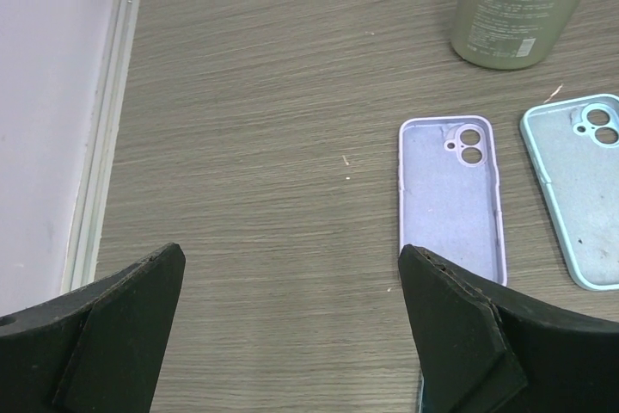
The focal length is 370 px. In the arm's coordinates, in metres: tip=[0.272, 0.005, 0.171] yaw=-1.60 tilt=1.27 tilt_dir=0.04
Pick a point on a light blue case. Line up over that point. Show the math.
Light blue case: pixel (601, 180)
Where the gripper would land: (340, 305)
Error right in the picture ≈ 0.205 m
Error up in the picture ≈ 0.087 m
Picture right, in the arm's axes = (cos(yaw), sin(yaw)) = (cos(-1.60), sin(-1.60)) = (-0.029, -1.000)
Picture up, in the arm's axes = (-sin(yaw), cos(yaw)) = (1.000, -0.029)
Move = error right × picture right + error up × picture up = 0.205 × (-0.029, -1.000) + 0.087 × (1.000, -0.029) = (0.081, -0.208) m
Goal = tip + move = (0.272, 0.005) + (0.081, -0.208) = (0.353, -0.203) m
Distance to move = √(0.081² + (-0.208)²) = 0.223 m
Lined up before moving (within 0.02 m)? 0.223 ≥ 0.02, so no
